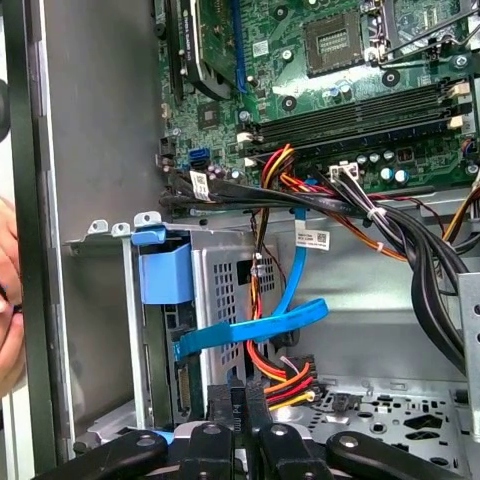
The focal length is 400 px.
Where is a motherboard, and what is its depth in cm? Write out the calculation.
Position in the image: (361, 82)
Opposite edges: (162, 96), (473, 96)
Size in the image = 473 − 162 = 311 px
Actual size ≈ 24.7 cm
Depth = focal length × actual size ÷ size in the image = 400 × 24.7 ÷ 311 = 31.8 cm
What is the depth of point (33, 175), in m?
0.223
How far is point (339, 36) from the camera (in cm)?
29.5
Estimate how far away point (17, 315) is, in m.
0.454
